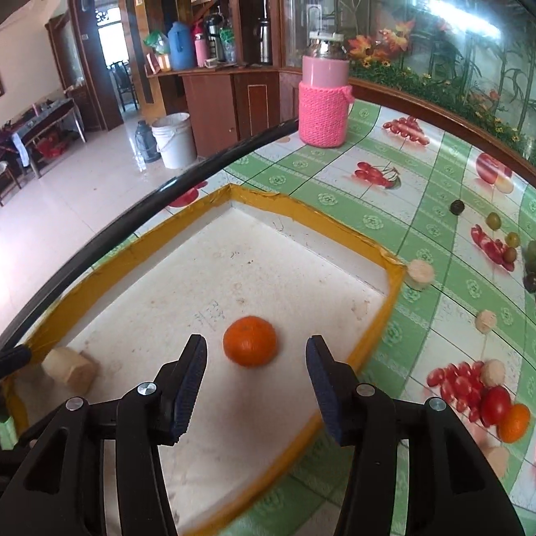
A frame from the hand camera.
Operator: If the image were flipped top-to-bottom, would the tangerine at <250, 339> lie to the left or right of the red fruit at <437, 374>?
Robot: Left.
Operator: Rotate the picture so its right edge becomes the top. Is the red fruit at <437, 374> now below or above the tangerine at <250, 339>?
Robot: Above.
